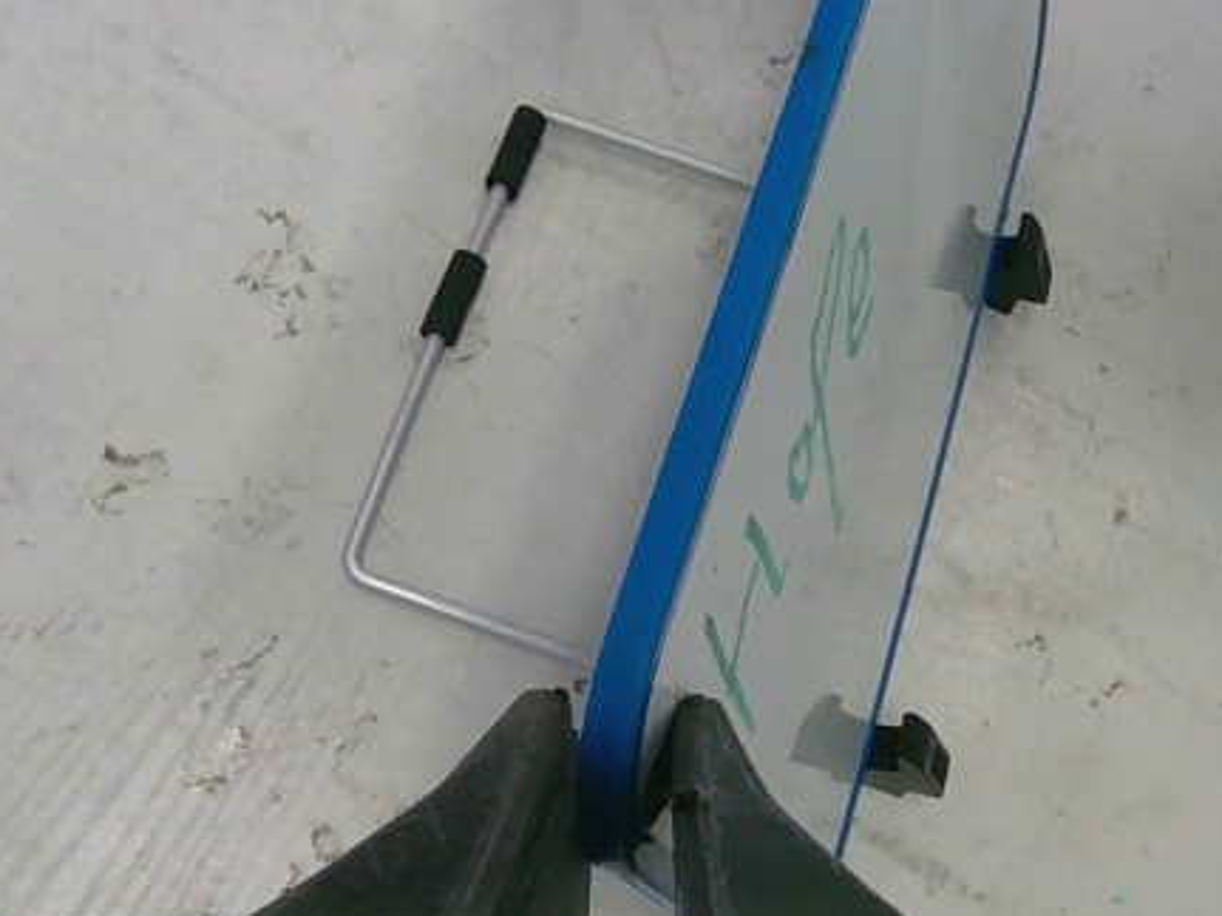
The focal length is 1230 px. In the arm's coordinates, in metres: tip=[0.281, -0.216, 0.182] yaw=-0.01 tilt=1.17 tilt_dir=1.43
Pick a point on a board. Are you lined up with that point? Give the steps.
Board: pixel (766, 582)
Spot straight below the gripper: (623, 722)
Offset right in the picture ≈ 0.021 m
Offset up in the picture ≈ 0.020 m
Picture right, in the arm's axes = (cos(yaw), sin(yaw)) = (cos(-0.01), sin(-0.01)) = (1.000, -0.010)
Picture up, in the arm's axes = (-sin(yaw), cos(yaw)) = (0.010, 1.000)
Move = offset right * picture right + offset up * picture up = 0.021 * (1.000, -0.010) + 0.020 * (0.010, 1.000) = (0.021, 0.020) m
Goal = tip + move = (0.281, -0.216) + (0.021, 0.020) = (0.302, -0.196) m
Distance to move = sqrt(0.021^2 + 0.020^2) = 0.029 m
Lined up (within 0.02 m)? 0.029 >= 0.02, so no
